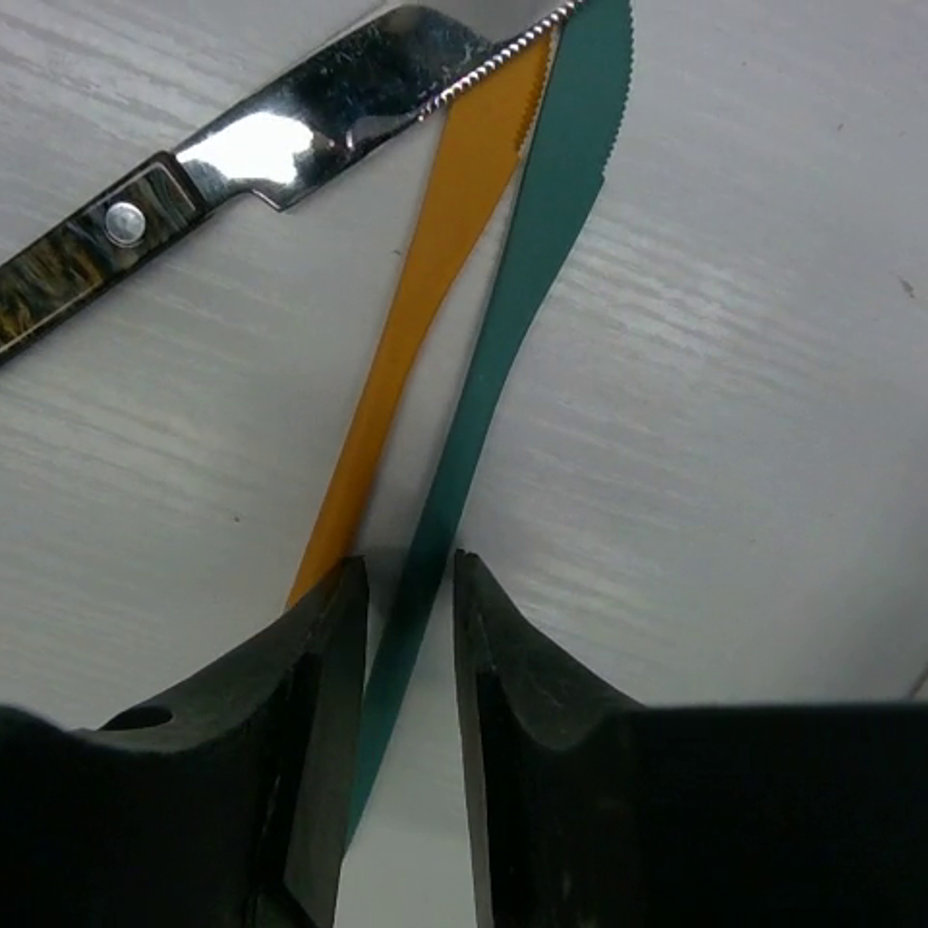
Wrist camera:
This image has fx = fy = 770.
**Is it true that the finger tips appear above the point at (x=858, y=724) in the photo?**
Yes

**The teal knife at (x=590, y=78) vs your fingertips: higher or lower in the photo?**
Higher

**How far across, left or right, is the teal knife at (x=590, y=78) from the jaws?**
3.1cm to the right

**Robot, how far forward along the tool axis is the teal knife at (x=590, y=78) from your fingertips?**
About 4.8cm

